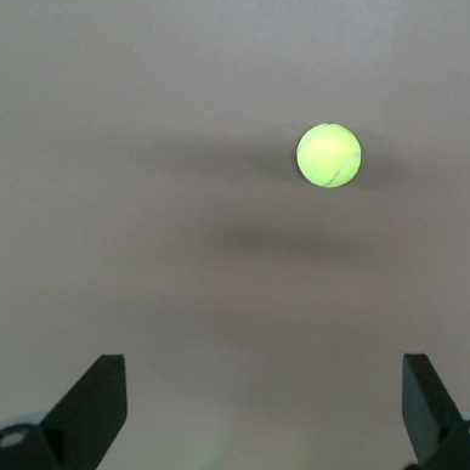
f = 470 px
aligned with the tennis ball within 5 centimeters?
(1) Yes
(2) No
(2) No
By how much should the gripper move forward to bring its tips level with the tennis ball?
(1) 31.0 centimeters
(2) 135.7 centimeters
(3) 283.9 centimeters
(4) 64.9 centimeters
(1) 31.0 centimeters
